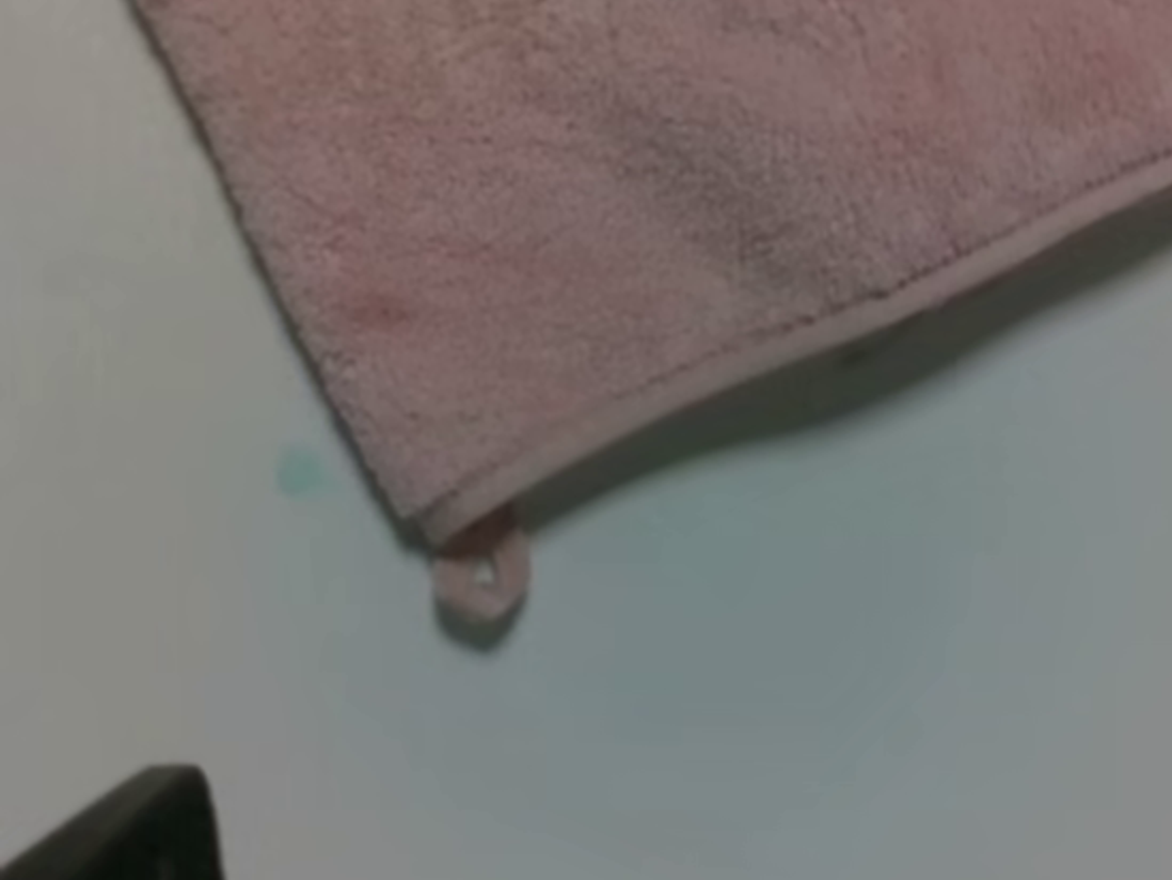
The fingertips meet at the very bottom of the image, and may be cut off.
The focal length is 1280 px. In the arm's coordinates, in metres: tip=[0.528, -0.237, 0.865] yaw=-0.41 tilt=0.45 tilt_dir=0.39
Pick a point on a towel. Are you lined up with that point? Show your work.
Towel: pixel (547, 214)
Spot straight below the gripper: (483, 624)
Offset right in the image ≈ 0.012 m
Offset up in the image ≈ 0.075 m
Image right, in the arm's axes = (cos(yaw), sin(yaw)) = (cos(-0.41), sin(-0.41)) = (0.917, -0.399)
Image up, in the arm's axes = (-sin(yaw), cos(yaw)) = (0.399, 0.917)
Move = offset right × image right + offset up × image up = 0.012 × (0.917, -0.399) + 0.075 × (0.399, 0.917) = (0.041, 0.064) m
New position = tip + move = (0.528, -0.237) + (0.041, 0.064) = (0.569, -0.173) m
Length of the move = √(0.041² + 0.064²) = 0.076 m
Lined up (within 0.02 m)? 0.076 ≥ 0.02, so no
